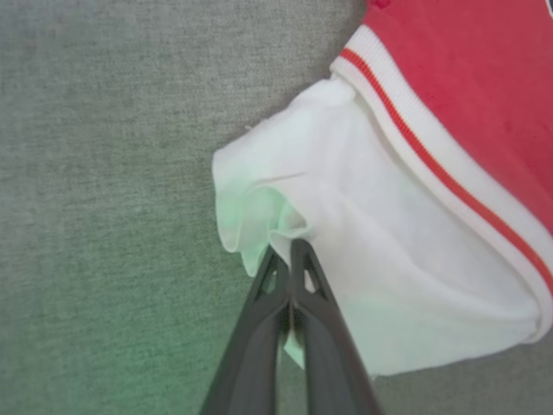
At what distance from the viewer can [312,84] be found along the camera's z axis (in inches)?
4.53

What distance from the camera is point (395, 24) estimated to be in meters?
0.11

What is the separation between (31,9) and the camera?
0.351ft

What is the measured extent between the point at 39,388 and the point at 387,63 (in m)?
0.16

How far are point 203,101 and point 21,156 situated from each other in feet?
0.20

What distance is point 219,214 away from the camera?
111 mm

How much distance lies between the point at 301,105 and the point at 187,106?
3.9 centimetres

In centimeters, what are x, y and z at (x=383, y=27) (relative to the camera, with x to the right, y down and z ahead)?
(3.9, -6.6, 11.3)

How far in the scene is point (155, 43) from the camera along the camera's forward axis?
11.0 centimetres

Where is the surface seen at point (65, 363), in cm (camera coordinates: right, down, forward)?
(-6.8, 5.1, 10.9)

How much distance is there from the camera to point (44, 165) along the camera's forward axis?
10.6 cm

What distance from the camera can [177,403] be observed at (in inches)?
4.51

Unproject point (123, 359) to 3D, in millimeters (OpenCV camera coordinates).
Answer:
(-51, 50, 111)

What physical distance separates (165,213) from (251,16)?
0.07 meters

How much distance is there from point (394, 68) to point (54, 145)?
4.61 inches

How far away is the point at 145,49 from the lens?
110 millimetres

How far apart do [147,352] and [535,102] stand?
0.18m

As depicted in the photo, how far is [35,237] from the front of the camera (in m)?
0.11
